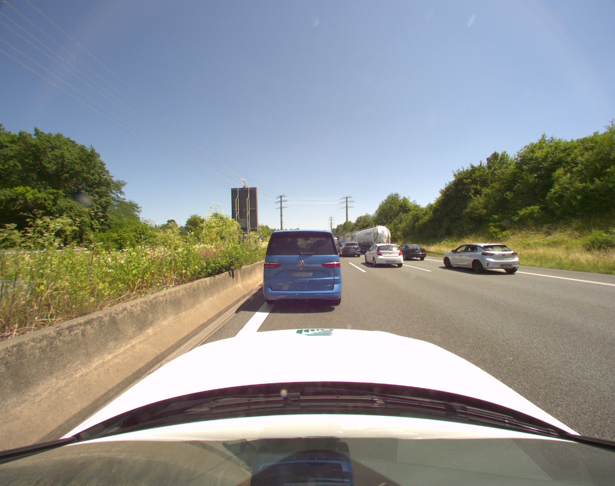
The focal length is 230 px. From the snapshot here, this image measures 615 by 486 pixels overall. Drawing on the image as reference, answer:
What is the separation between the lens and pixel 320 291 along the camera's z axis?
5.01 m

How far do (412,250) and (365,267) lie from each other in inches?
282

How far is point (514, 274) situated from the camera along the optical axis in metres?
10.4

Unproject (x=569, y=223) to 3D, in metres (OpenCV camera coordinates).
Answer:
(21.18, -1.48, 18.92)

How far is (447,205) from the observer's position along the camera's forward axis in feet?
120

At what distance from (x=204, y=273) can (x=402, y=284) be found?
6.61 meters

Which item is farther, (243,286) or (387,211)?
(387,211)

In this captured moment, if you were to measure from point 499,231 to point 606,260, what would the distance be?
14.9m

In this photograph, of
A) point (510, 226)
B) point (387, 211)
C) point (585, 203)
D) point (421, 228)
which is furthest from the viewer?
point (387, 211)

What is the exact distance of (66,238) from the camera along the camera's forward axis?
2.75 m

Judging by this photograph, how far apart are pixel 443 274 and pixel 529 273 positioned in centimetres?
393

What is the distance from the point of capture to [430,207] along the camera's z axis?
43966mm

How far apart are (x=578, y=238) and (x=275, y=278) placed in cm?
2325

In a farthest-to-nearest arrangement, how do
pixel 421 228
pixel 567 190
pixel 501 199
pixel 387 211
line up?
pixel 387 211 → pixel 421 228 → pixel 501 199 → pixel 567 190

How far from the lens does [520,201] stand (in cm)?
2424

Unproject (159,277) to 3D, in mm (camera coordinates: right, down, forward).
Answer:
(-2711, 628, 4087)

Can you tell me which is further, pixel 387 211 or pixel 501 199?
pixel 387 211

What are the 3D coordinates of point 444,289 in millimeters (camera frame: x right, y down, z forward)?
(4169, 1480, 7232)

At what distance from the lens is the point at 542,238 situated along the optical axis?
1950 cm

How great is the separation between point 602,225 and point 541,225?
478cm

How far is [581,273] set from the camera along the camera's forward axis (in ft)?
34.0

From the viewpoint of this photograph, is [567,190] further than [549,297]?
Yes

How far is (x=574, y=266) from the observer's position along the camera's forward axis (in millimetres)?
11895
